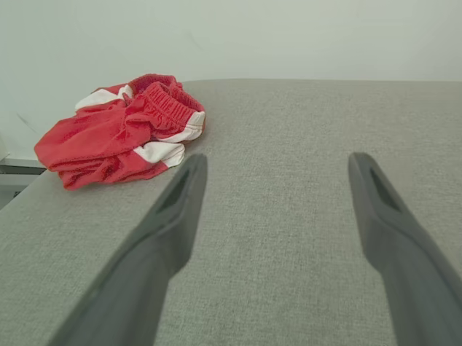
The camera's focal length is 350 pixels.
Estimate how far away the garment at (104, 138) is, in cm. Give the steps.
Real size ≈ 15.2 cm
Edge pixels: (38, 158), (203, 110)
Size in the image = √((203 - 38)² + (158 - 110)²) = 172 px
Depth = focal length · real size / size in the image = 350 · 15.2 / 172 = 30.9 cm
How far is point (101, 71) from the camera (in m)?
0.72
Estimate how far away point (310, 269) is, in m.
0.23
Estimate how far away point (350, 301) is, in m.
0.21
